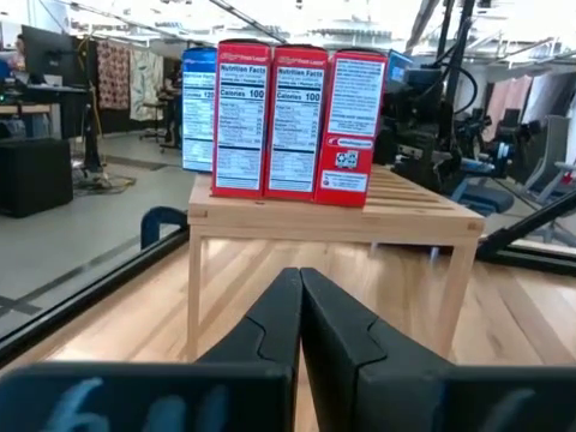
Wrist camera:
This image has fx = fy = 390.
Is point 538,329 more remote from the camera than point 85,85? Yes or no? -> no
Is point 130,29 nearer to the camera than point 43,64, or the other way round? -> Between point 43,64 and point 130,29, the lens is nearest to point 43,64.
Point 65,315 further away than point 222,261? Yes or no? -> no
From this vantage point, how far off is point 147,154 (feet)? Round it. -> Along the camera's viewing axis, point 147,154 is 16 ft out.
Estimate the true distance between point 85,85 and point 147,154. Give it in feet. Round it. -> The straight-line distance between point 85,85 and point 147,154 is 4 ft.
